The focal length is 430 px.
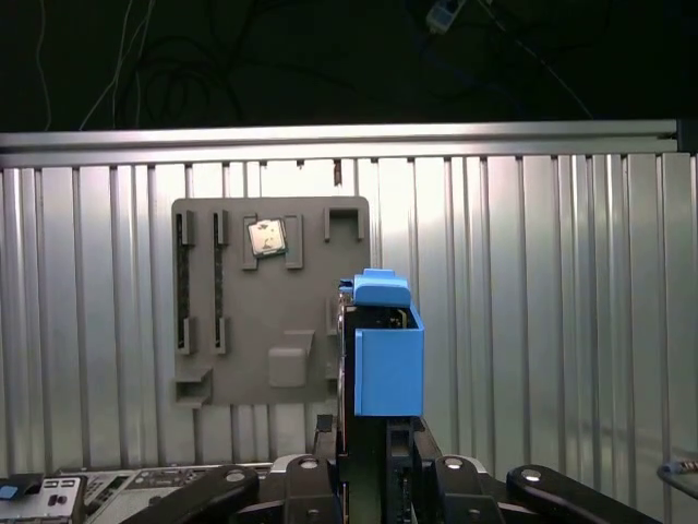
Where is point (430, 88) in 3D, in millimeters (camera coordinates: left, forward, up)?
(-245, 1297, 540)

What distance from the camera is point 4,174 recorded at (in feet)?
1.483

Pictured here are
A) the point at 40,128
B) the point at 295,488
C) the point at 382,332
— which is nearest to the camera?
the point at 295,488

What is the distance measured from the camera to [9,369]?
1.490ft

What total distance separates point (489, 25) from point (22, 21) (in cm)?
140.7

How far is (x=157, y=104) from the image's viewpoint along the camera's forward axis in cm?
127.0

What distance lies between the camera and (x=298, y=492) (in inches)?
3.71

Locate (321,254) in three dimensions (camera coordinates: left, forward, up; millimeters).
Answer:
(29, 456, 14)

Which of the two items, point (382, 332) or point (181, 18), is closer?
point (382, 332)

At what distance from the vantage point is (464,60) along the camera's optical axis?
130.7 cm

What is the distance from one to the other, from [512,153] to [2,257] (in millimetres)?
558

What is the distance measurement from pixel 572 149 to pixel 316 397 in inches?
15.34

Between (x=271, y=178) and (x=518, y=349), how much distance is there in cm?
32.9

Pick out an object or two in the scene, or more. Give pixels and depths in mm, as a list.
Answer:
- grey fixture tray [273, 328]: 455 mm
- disk [348, 377]: 125 mm

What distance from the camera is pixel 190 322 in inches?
17.10

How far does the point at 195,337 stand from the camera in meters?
0.447

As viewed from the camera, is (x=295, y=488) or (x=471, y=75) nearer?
(x=295, y=488)

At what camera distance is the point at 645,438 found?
479 millimetres
